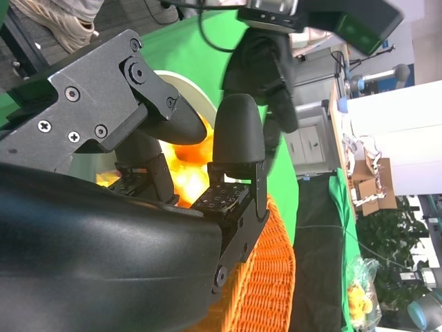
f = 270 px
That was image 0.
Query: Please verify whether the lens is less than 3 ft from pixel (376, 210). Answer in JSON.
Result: {"estimate": false}
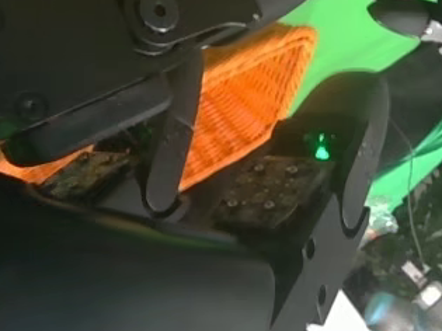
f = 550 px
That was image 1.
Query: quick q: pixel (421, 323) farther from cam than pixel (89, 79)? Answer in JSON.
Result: {"estimate": true}
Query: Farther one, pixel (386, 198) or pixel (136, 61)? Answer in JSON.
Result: {"estimate": "pixel (386, 198)"}
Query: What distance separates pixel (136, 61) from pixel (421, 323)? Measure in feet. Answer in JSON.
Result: {"estimate_ft": 4.5}
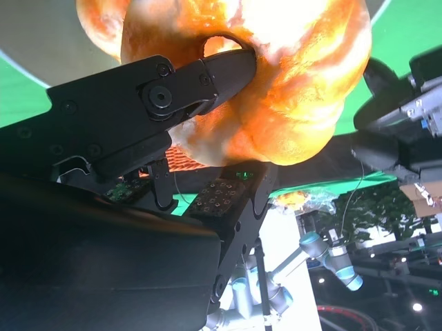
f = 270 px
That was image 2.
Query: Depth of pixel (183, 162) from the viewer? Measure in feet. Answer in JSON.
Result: {"estimate_ft": 1.4}
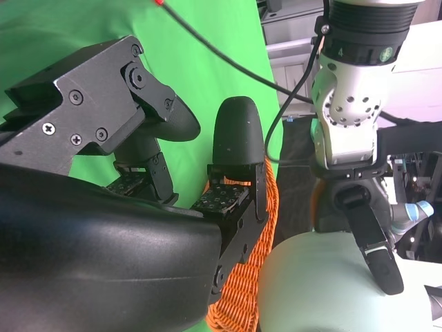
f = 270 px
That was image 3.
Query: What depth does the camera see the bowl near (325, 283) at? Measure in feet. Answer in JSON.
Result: {"estimate_ft": 0.9}
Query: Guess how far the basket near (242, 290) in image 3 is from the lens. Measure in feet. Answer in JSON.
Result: {"estimate_ft": 1.4}
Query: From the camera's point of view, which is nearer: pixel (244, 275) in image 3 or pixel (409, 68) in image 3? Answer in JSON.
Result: {"estimate": "pixel (244, 275) in image 3"}
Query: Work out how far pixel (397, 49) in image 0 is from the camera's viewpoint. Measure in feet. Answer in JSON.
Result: {"estimate_ft": 12.2}
